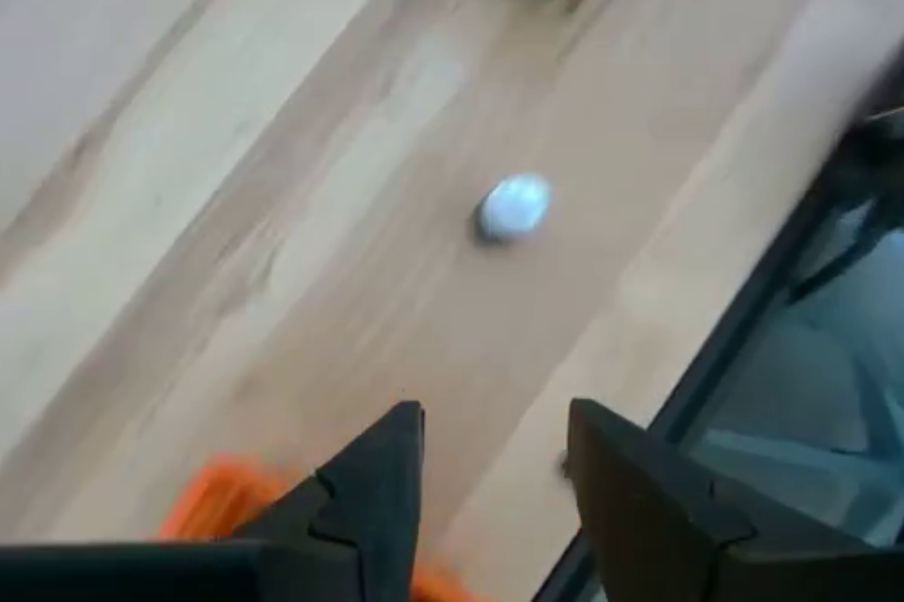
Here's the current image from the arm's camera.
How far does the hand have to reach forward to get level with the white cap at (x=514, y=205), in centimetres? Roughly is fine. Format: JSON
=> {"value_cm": 11}
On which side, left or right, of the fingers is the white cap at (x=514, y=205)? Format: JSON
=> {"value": "right"}
